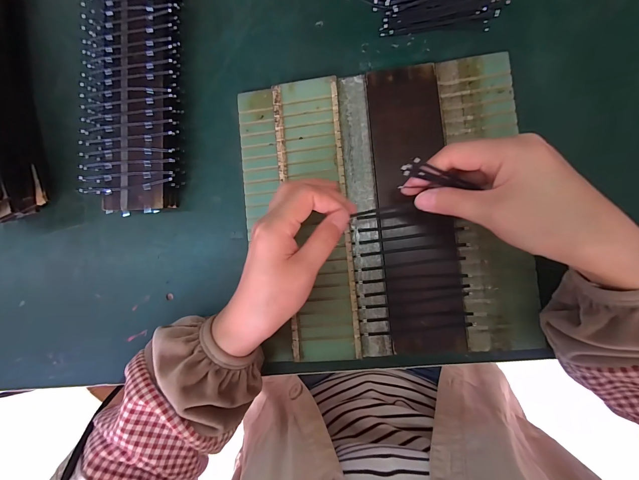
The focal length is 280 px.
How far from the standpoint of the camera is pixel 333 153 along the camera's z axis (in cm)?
27.2

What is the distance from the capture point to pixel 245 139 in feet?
0.944

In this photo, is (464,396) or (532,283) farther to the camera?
(464,396)

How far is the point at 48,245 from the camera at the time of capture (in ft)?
1.028

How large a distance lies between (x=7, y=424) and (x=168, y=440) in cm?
238.3

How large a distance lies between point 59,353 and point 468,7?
1.773 feet

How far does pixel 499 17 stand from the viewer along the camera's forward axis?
0.263 m

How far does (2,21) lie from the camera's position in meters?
0.307

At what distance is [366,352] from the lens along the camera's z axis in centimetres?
26.3

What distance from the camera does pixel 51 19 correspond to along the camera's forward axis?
12.86 inches

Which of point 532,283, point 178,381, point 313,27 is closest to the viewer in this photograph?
point 178,381

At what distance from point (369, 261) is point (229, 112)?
0.207 meters

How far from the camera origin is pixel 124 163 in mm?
279

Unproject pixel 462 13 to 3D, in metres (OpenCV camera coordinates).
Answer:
(0.134, -0.213, 0.266)

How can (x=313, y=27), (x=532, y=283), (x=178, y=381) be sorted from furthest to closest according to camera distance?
(x=313, y=27) > (x=532, y=283) > (x=178, y=381)

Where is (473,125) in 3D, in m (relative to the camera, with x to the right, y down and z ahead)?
(0.142, -0.106, 0.261)

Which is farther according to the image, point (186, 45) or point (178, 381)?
point (186, 45)

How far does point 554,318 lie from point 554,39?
0.812ft

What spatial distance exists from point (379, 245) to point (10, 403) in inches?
96.67

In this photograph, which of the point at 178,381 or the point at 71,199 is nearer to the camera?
the point at 178,381

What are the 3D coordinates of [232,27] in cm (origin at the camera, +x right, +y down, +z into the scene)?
(-9.1, -22.2, 29.7)

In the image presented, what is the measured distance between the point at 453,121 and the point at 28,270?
47.9cm

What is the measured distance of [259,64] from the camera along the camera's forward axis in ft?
0.947
